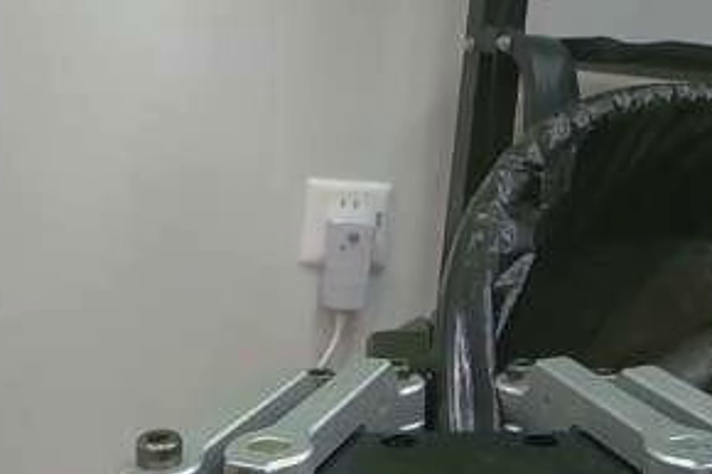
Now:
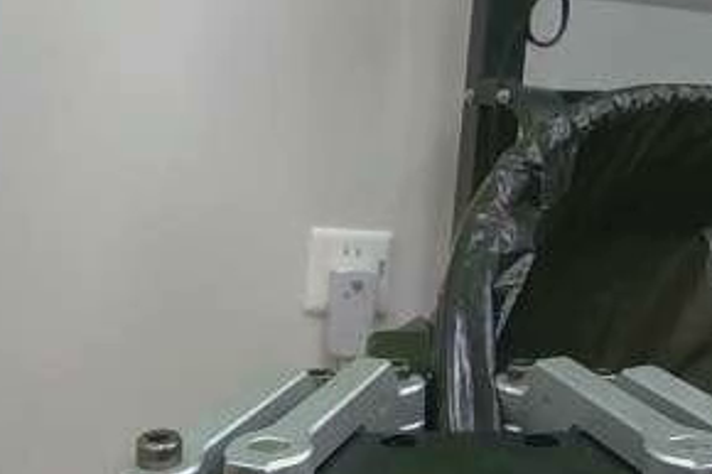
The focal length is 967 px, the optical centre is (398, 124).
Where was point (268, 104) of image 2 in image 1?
[266, 51]
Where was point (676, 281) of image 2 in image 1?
moved
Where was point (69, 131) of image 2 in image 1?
[63, 75]
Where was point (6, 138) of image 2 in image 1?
out of view
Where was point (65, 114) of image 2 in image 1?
[58, 58]
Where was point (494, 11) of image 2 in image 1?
out of view
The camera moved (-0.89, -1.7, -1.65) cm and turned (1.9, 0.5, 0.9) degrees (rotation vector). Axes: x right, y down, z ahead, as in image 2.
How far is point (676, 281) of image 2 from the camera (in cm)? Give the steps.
Match in image 1: it moved, so can't triangulate
Estimated depth ≈ 27.8 cm
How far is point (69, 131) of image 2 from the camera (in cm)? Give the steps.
Match in image 1: (63, 75)
Lens distortion: small
With the camera's turn undone = (63, 75) rotated by (-1.9, -0.5, -0.9) degrees = (53, 112)
Shift in y = 112 - 131 = -19 px
Pixels from centre = 112 - 124 = -12 px
Depth = (focal length · move down - pixels from centre · move ahead) / shift = (967 · (-1.7) - (-12) · (-1.65)) / (-19) = (-1643.9 - 19.8) / (-19) = -1663.7 / (-19) = 87.6 cm
